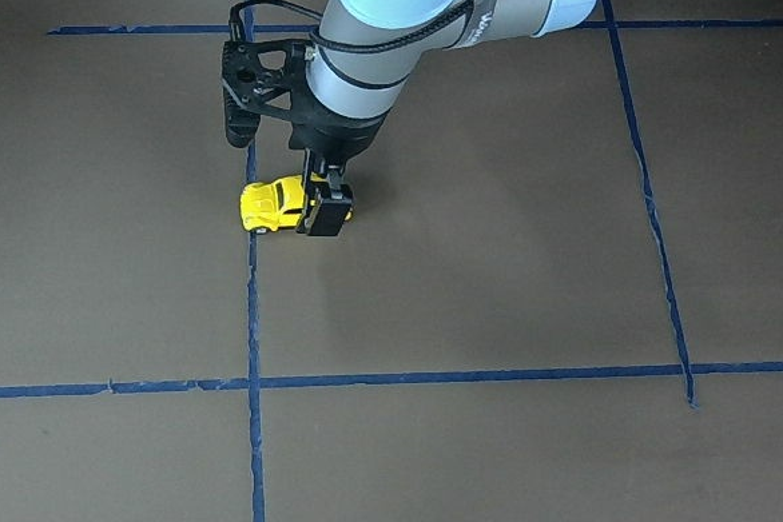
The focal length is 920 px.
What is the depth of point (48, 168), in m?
0.918
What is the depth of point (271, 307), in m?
0.861
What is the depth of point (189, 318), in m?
0.858
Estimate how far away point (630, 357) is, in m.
0.857
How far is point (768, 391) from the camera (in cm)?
85.1
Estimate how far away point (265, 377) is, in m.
0.836
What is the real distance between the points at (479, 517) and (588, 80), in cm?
48.3
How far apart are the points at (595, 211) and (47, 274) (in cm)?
53.9
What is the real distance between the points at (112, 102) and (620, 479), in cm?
61.5
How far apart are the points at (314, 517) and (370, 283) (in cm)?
22.5
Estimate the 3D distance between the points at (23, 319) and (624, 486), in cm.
56.1
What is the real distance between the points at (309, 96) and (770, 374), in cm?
50.9
